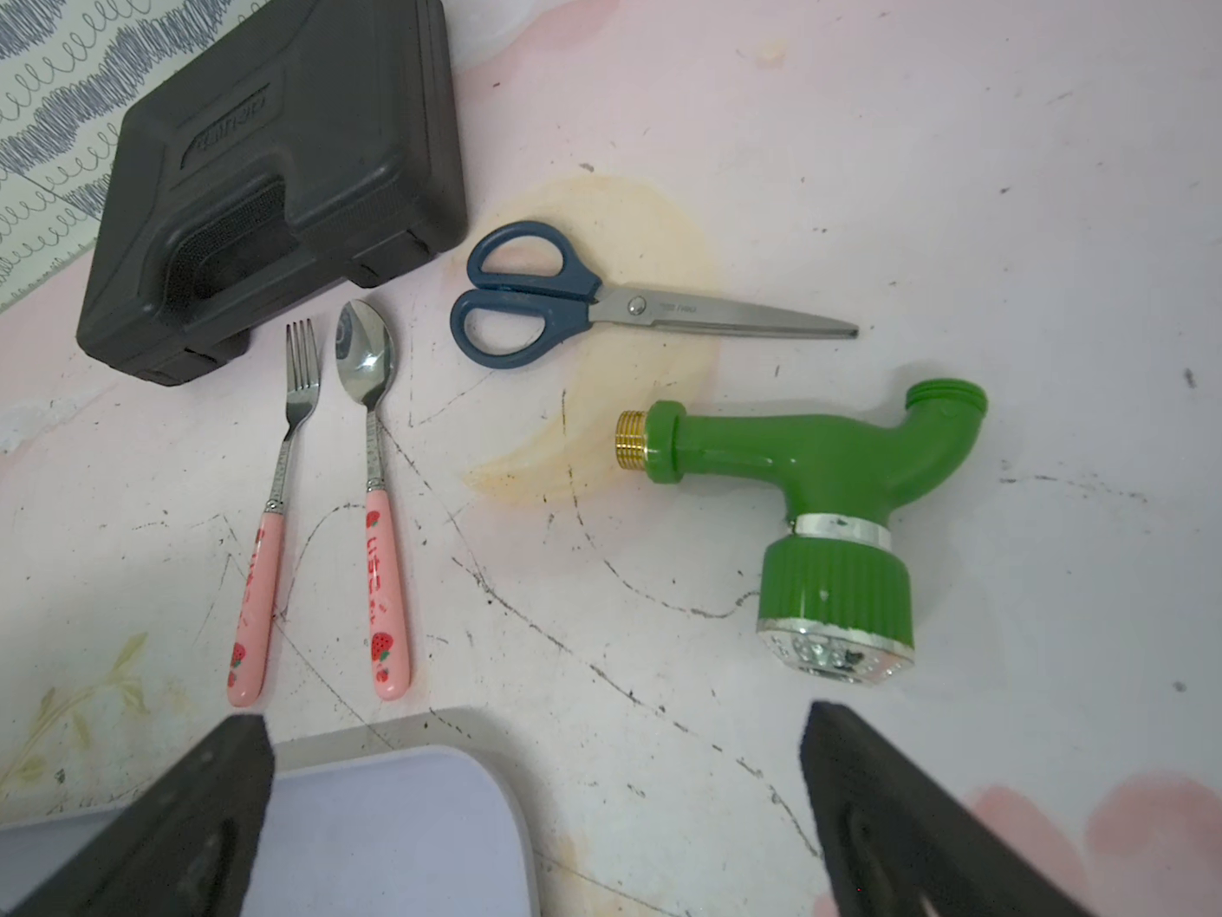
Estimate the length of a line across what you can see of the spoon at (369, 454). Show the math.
True size ≈ 17.4 cm
Endpoints: (362, 301), (382, 699)
Size in the image = sqrt((382 - 362)^2 + (699 - 301)^2) = 399 px
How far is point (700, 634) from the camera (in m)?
0.194
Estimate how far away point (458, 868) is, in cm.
20.3
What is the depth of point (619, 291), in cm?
24.5
